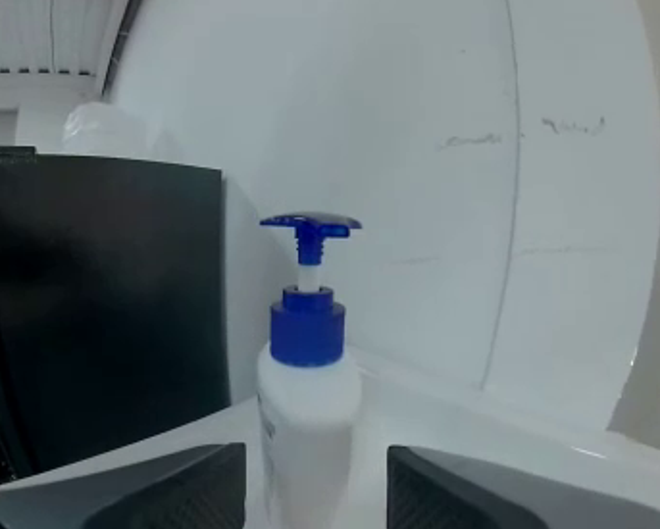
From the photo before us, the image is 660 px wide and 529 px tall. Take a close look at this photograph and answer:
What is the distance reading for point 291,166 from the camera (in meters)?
0.349

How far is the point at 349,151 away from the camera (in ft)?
0.938

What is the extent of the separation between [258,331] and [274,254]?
0.406 ft

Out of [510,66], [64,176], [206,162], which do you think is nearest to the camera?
[510,66]

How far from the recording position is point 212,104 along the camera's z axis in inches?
20.18

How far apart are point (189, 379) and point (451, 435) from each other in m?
0.440

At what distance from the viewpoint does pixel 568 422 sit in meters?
0.151

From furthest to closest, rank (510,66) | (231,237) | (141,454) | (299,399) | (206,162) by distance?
(206,162) → (231,237) → (510,66) → (141,454) → (299,399)

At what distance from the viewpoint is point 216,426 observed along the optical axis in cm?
18.9

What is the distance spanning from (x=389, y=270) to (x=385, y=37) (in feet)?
0.737

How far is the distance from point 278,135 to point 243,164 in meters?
0.093

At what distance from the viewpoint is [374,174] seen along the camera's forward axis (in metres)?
0.266

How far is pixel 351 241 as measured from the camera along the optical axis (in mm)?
288

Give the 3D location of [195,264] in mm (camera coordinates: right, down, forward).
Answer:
(-221, -3, 450)

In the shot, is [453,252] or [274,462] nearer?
[274,462]

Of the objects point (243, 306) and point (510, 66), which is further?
point (243, 306)

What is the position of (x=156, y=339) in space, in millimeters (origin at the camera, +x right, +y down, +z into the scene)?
(-278, 116, 411)

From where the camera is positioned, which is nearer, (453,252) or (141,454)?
(141,454)

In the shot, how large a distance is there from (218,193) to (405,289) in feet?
1.202

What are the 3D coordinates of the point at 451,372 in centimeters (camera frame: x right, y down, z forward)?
(9.9, 8.6, 21.6)

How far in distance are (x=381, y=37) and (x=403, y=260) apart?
0.218 metres

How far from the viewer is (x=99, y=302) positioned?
346 millimetres

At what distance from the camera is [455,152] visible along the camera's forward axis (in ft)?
0.695
